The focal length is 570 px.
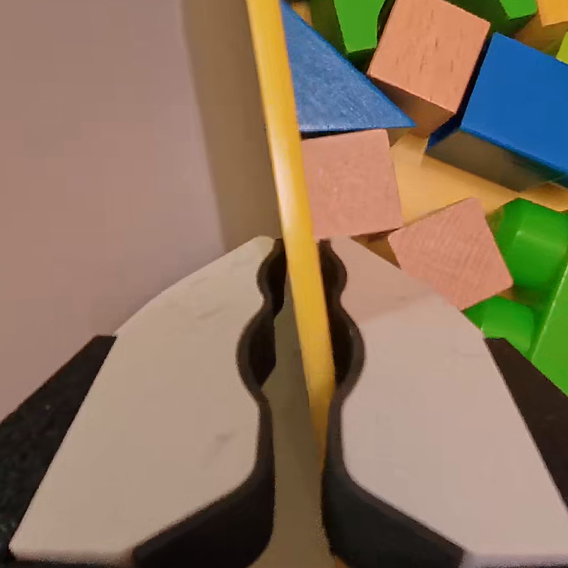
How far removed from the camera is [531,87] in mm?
165

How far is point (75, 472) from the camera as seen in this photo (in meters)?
0.072

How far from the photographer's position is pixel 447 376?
0.085 m

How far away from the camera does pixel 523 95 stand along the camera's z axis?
165 millimetres

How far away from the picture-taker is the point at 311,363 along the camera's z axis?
0.346 ft

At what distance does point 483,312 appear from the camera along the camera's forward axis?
17.4 cm

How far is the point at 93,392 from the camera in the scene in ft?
0.274

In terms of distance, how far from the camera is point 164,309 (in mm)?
101

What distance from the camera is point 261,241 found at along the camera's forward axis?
0.120m
